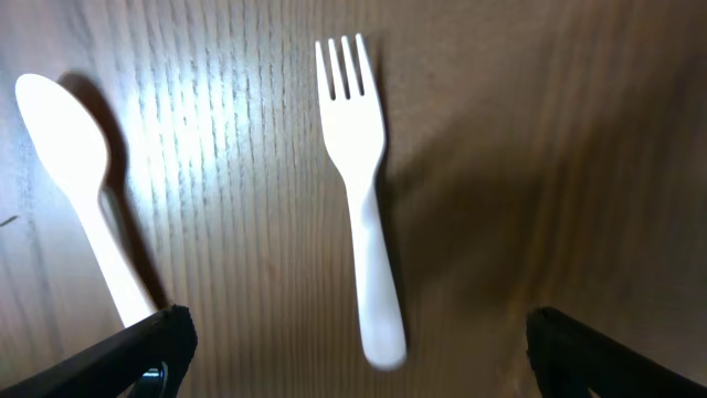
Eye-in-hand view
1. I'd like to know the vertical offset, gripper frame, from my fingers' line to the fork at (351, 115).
3.8cm up
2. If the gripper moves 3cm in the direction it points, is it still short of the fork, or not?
yes
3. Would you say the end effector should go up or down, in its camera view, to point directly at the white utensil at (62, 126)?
up
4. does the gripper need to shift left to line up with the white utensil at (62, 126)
yes
